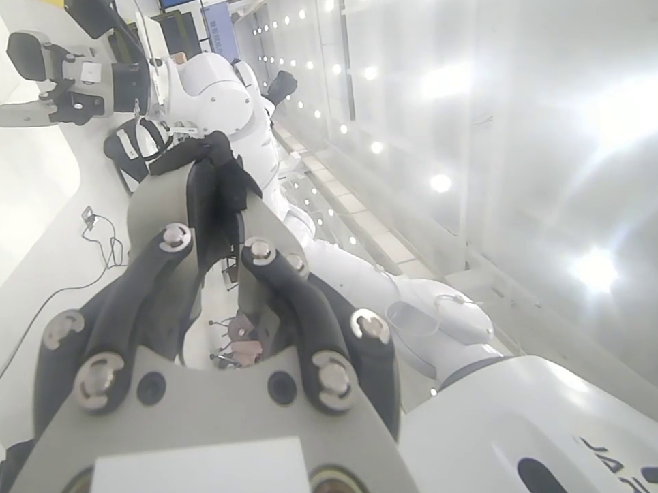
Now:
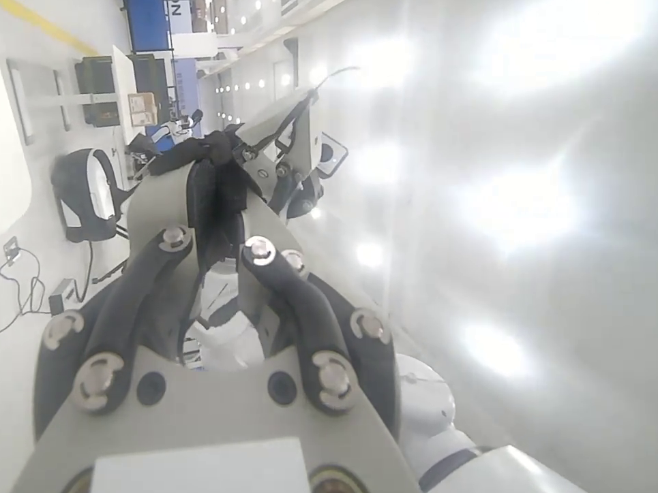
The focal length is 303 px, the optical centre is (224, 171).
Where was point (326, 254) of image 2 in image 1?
[390, 189]
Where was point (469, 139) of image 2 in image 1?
[566, 33]
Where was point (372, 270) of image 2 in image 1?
[446, 199]
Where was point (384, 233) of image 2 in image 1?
[456, 159]
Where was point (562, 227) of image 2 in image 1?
out of view
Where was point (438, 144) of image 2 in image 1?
[523, 46]
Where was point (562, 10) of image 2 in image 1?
out of view
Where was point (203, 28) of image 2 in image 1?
out of view
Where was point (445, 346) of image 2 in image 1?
[533, 270]
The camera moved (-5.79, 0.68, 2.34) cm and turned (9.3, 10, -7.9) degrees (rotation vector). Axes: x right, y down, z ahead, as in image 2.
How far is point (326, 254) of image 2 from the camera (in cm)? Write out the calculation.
Same point in image 1: (390, 189)
Lens distortion: small
With the camera's turn undone = (390, 189) rotated by (-9.3, -10, 7.9) degrees = (323, 254)
Shift in x = 323 − 326 = -3 px, too small to triangulate
Depth by eye ≈ 678.4 cm
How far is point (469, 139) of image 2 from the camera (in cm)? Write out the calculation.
Same point in image 1: (566, 33)
Lens distortion: small
With the camera's turn undone = (566, 33) rotated by (-9.3, -10, 7.9) degrees = (463, 140)
Shift in x = 463 − 469 = -6 px, too small to triangulate
Depth by eye ≈ 437.1 cm
